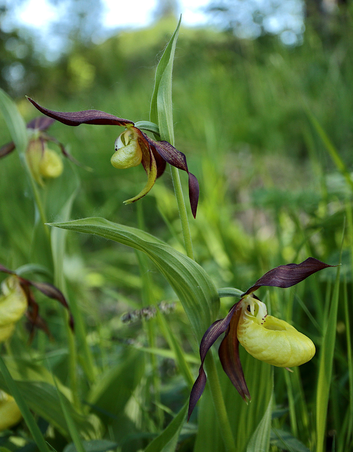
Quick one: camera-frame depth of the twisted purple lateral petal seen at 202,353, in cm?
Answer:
18 cm
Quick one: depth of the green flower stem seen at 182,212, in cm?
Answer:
19 cm
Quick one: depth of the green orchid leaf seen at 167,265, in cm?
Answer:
18 cm
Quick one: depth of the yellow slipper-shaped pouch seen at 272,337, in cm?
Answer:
18 cm
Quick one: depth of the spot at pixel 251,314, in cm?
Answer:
20 cm
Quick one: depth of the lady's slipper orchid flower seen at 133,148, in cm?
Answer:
19 cm
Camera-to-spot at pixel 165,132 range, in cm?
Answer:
19 cm
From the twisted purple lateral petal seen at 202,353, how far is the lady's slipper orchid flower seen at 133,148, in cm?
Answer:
9 cm
